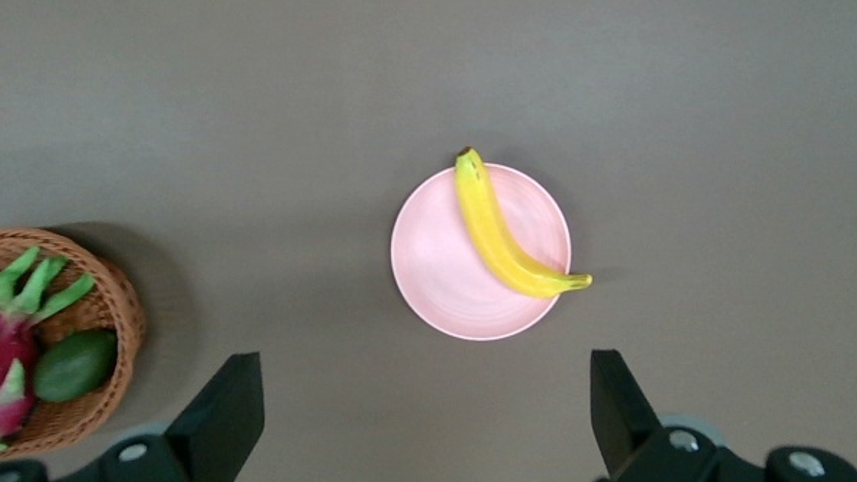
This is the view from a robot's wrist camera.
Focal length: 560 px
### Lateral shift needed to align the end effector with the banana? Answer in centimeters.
5.3 centimetres to the right

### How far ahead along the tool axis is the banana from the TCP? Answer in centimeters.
42.5 centimetres

